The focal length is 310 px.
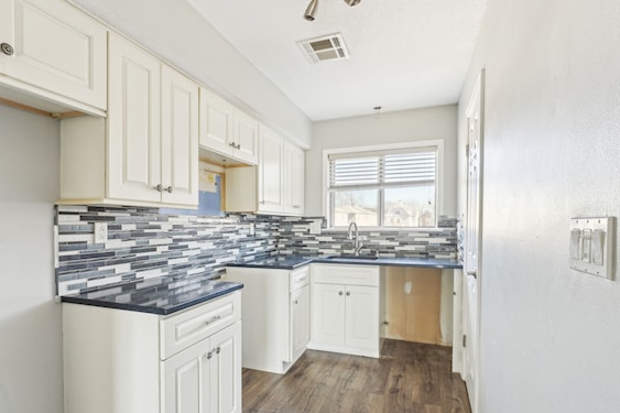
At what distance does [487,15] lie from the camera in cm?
184

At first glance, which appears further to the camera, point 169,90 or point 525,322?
point 169,90

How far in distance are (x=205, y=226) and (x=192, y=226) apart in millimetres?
161

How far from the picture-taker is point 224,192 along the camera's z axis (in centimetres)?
277

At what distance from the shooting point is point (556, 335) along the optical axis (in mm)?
812

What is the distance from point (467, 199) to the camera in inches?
99.6

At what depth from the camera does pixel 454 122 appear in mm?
3373

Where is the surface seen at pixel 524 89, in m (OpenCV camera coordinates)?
(0.73, -0.40, 1.10)

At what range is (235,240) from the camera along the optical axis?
2940 mm

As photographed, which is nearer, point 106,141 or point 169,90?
point 106,141

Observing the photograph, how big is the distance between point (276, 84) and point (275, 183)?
908mm

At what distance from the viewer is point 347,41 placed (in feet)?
7.22

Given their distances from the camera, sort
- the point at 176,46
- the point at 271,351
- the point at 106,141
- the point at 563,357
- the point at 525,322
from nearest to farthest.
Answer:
the point at 563,357, the point at 525,322, the point at 106,141, the point at 176,46, the point at 271,351

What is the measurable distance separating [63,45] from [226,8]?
3.14ft

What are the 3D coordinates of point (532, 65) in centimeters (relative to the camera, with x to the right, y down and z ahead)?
(71, -45, 104)

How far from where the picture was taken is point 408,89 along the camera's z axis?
9.84 feet

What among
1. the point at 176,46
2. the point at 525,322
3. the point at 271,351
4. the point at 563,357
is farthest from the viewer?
the point at 271,351

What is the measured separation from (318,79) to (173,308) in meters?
2.21

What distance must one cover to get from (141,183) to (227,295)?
776 mm

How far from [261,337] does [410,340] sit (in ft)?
5.62

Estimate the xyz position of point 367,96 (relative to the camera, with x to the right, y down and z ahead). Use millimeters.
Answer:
(562, -1085, 3140)

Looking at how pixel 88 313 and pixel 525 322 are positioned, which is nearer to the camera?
pixel 525 322

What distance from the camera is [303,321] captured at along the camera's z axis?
2921 mm
